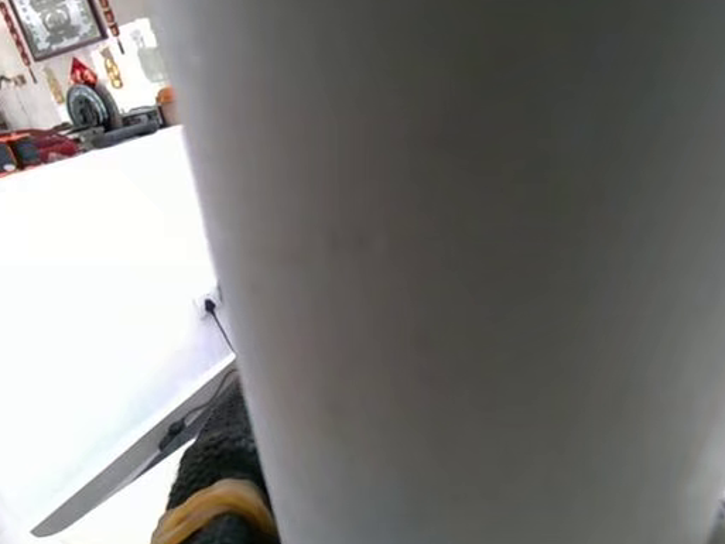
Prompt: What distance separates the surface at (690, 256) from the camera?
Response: Around 6.1 centimeters

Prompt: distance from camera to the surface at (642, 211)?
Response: Around 5.9 centimeters

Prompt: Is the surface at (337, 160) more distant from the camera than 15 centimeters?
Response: No

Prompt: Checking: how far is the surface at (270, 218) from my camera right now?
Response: Around 6.7 centimeters

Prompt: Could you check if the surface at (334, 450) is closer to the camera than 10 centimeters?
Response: Yes

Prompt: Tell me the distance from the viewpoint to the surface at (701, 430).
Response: Around 6.2 centimeters

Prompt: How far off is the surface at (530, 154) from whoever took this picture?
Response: Around 6.0 centimeters

